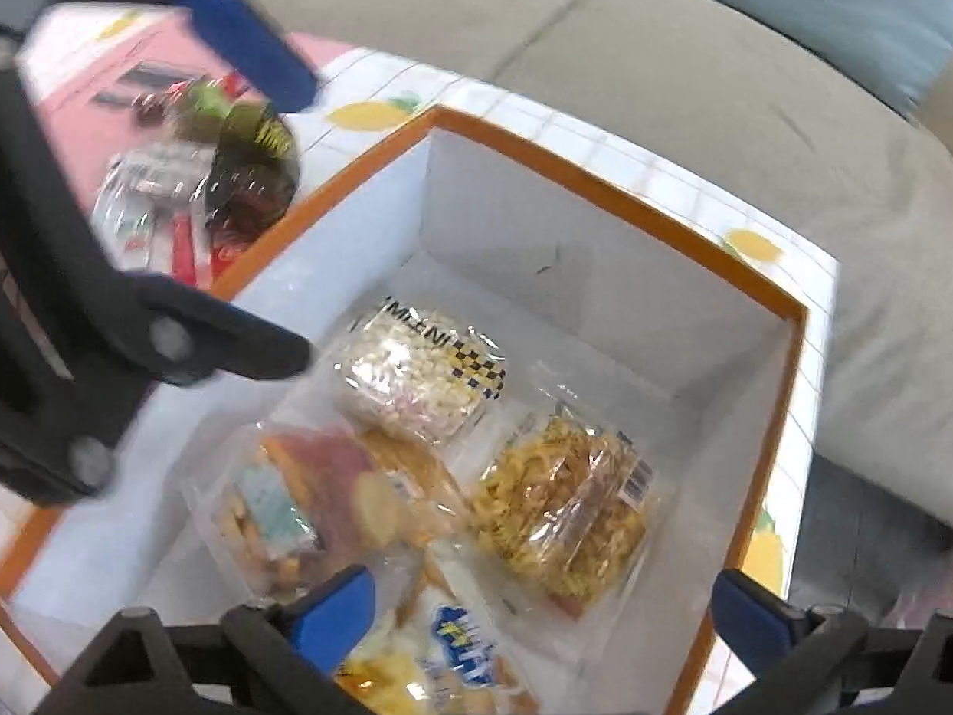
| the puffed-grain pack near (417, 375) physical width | 8 cm. |
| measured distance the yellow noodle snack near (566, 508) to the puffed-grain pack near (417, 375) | 10 cm. |
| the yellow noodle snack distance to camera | 27 cm. |
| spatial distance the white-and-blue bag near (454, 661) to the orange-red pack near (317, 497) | 8 cm. |
